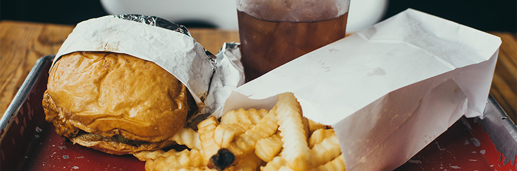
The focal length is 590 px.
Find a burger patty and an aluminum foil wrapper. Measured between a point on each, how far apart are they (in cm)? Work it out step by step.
Burger patty: pixel (91, 136), depth: about 40.5 cm
Aluminum foil wrapper: pixel (163, 53), depth: about 41.6 cm
Difference across the image: about 7.5 cm
Depth difference = 41.6 - 40.5 = 1.1 cm
Total distance = sqrt(difference across the image^2 + depth difference^2) = sqrt(7.5^2 + 1.1^2) = 7.6 cm
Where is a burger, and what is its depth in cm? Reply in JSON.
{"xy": [116, 101], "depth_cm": 38.7}
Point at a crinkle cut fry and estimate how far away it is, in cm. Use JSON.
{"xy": [253, 136], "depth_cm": 37.0}
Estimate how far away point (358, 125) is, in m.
0.364
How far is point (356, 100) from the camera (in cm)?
37.1
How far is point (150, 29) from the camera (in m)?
0.434
